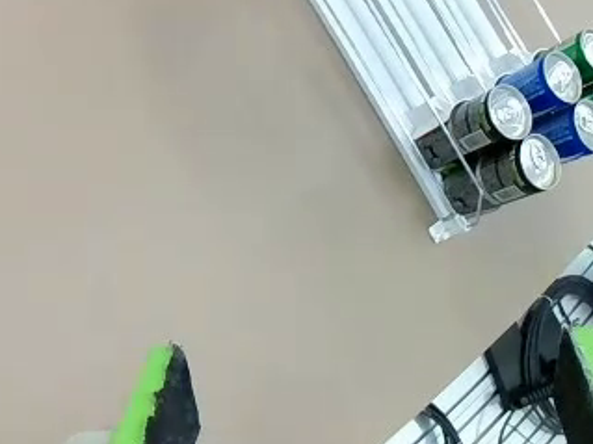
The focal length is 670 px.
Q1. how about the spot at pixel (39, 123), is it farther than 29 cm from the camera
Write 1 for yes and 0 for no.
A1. 1

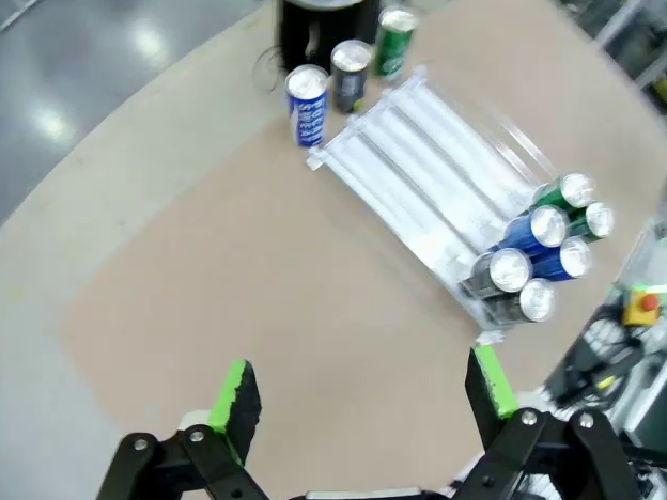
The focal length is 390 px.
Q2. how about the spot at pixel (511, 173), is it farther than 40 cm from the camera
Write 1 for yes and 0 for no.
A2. 1

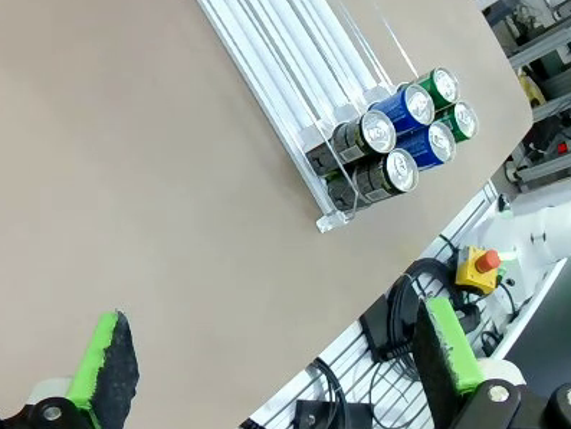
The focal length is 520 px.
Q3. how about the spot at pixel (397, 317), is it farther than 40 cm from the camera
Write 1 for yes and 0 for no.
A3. 1

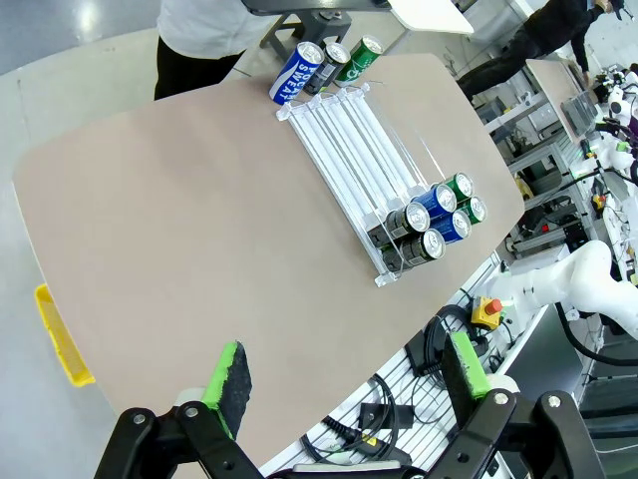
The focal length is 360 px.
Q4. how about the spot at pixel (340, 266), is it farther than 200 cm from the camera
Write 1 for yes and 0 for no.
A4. 0

